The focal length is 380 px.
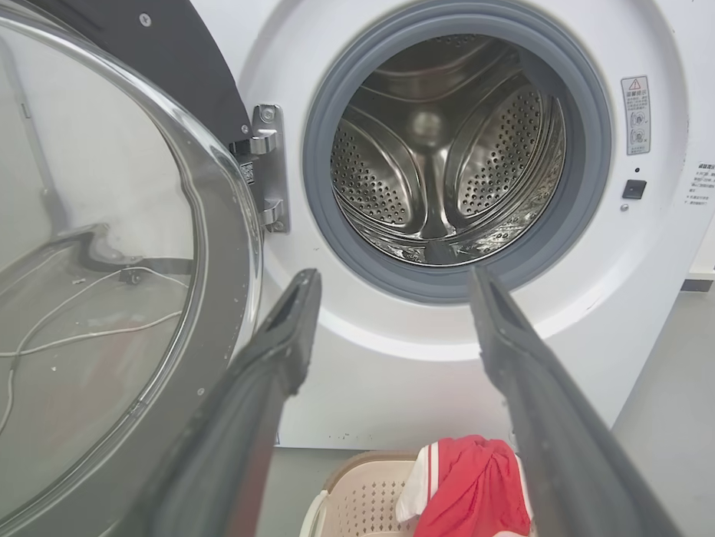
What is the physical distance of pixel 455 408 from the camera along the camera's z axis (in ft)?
1.861

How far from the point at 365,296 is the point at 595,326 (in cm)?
30.8

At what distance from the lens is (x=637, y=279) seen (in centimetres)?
42.9

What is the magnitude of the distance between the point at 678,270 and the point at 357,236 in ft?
1.324

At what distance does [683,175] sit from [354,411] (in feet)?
1.733

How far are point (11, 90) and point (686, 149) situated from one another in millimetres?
544

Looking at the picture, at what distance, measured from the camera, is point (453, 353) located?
519 millimetres

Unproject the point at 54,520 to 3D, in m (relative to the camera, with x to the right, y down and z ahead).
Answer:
(-0.190, 0.158, 0.251)

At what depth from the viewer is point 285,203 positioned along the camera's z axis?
443 mm

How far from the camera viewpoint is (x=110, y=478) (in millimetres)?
285

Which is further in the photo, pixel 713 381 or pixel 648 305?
pixel 713 381

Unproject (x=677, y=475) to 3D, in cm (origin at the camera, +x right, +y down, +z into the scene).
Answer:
(55.5, 36.4, 59.2)

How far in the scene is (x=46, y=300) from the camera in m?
0.252

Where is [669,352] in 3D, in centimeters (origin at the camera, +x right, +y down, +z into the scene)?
(77.4, 21.2, 85.3)

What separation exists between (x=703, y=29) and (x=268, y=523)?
79.5 centimetres

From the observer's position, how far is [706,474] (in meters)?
0.589

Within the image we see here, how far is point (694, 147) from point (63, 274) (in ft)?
1.839

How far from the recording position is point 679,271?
41.9 cm

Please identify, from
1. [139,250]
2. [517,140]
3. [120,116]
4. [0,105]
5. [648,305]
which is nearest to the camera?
[0,105]

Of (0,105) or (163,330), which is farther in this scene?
(163,330)

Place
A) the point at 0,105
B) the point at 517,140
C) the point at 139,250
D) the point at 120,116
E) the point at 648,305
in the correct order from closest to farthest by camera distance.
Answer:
the point at 0,105
the point at 120,116
the point at 139,250
the point at 648,305
the point at 517,140

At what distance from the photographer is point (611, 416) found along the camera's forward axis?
0.556m

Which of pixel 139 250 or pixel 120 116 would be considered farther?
pixel 139 250
